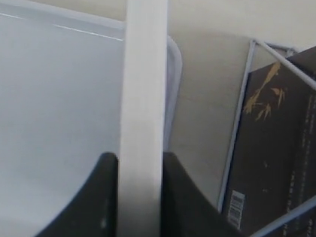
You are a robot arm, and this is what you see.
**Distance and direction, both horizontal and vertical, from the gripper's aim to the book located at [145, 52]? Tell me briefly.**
Go 0.2 centimetres right and 4.6 centimetres up.

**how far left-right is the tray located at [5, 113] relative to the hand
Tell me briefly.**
10.9 centimetres left, approximately.

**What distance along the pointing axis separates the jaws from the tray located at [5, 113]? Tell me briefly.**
Approx. 18.1 centimetres.

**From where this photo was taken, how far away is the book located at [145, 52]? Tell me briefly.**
9.6 centimetres from the camera.

